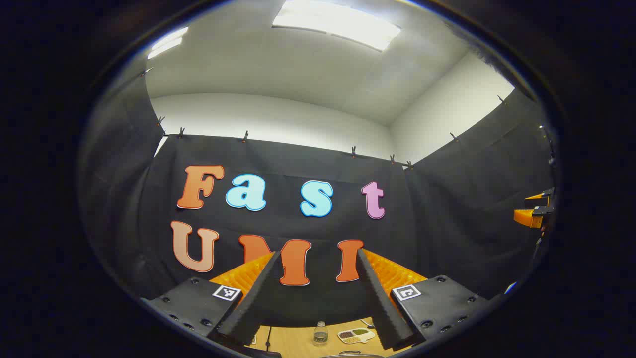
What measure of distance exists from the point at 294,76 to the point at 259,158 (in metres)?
1.382

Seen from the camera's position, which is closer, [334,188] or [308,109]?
[334,188]

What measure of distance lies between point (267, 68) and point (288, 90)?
1.476ft

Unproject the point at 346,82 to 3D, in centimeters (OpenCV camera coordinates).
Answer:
(35.1, -135.4, 154.8)

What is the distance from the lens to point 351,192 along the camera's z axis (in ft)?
2.868

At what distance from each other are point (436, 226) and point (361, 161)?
2.368ft

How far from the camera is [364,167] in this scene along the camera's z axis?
1008mm

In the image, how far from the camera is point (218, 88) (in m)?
1.430

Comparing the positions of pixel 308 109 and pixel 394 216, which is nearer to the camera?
pixel 394 216

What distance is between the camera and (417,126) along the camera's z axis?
66.12 inches

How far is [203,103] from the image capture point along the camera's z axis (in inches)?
54.10

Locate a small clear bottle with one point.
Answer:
(320, 333)

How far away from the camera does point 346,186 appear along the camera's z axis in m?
0.892

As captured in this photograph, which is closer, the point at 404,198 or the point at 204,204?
the point at 204,204

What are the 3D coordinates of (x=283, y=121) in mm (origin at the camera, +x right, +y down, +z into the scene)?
(-374, -731, 1578)

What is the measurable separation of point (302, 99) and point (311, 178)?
5.093 ft

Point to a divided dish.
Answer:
[356,335]

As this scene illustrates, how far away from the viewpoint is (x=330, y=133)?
170.6 cm

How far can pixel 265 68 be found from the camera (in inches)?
50.62
